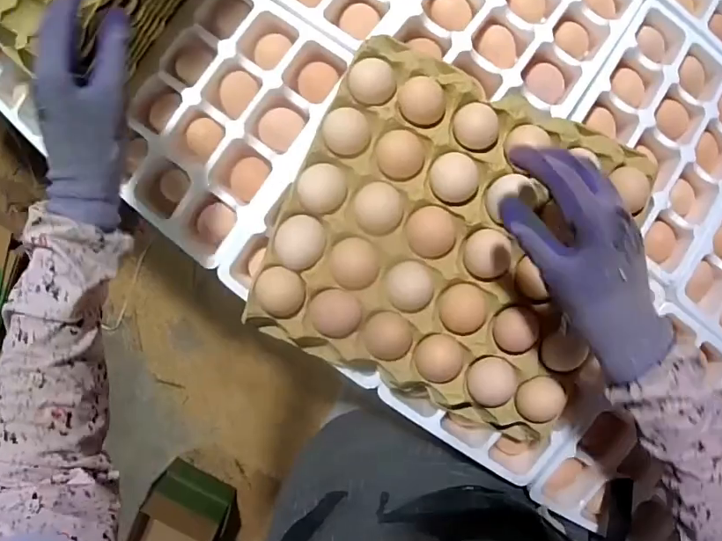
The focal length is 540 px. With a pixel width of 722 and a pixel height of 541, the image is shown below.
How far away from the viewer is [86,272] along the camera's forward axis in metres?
0.307

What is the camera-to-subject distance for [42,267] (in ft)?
0.986

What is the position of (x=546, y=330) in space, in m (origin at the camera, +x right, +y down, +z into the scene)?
(0.159, 0.054, 0.446)

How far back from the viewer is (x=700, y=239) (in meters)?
0.463

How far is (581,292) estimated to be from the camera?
30.8 cm

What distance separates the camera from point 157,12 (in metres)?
0.429

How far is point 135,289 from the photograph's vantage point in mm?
1408

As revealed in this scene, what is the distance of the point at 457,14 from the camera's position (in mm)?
484

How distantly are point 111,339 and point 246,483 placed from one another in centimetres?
55.6

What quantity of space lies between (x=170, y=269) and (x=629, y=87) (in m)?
1.189

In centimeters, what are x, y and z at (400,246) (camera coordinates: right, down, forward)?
(3.3, -2.0, 45.0)

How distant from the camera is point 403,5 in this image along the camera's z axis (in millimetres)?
463

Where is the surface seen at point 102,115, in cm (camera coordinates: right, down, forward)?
(-15.8, -9.0, 29.3)

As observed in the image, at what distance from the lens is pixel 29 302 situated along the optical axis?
11.76 inches

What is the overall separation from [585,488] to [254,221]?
43.6 centimetres
